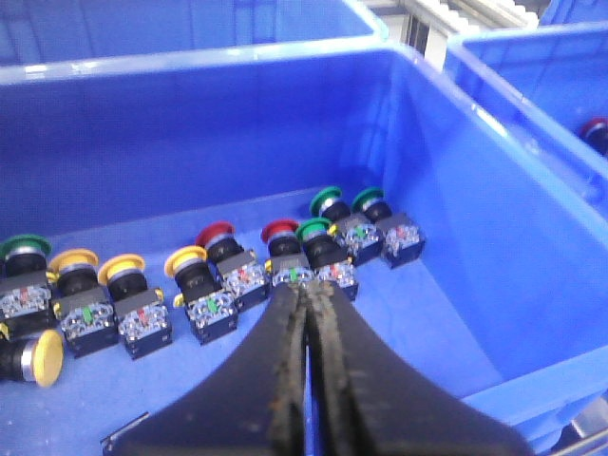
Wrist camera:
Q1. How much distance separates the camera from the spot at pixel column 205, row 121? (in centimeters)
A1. It's 40.9 cm away.

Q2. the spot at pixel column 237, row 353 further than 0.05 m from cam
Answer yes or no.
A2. Yes.

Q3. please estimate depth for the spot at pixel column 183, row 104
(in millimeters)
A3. It's 391 mm away.

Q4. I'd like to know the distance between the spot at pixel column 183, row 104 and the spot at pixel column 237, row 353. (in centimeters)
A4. Estimated: 33.9 cm.

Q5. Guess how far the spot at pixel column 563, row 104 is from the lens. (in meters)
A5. The camera is 0.546 m from the spot at pixel column 563, row 104.

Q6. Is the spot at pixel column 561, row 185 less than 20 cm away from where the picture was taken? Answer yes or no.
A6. No.

